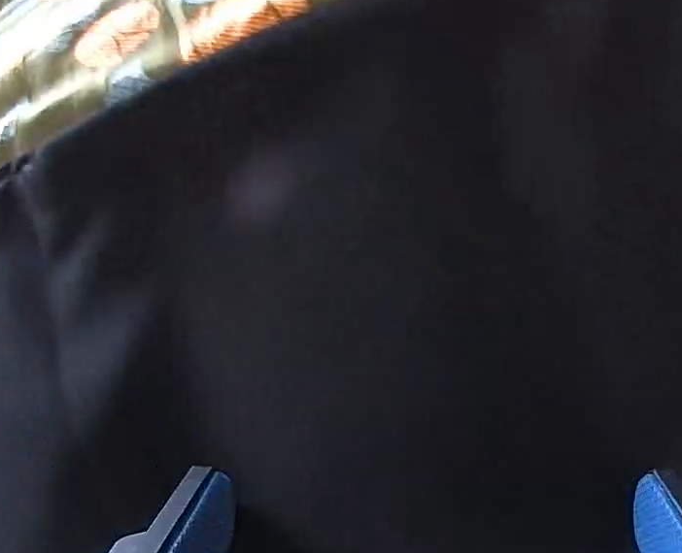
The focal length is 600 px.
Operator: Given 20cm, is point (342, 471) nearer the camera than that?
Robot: Yes
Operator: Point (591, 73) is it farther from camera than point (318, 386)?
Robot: Yes
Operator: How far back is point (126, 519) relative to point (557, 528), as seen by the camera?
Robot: Roughly 2.0cm.
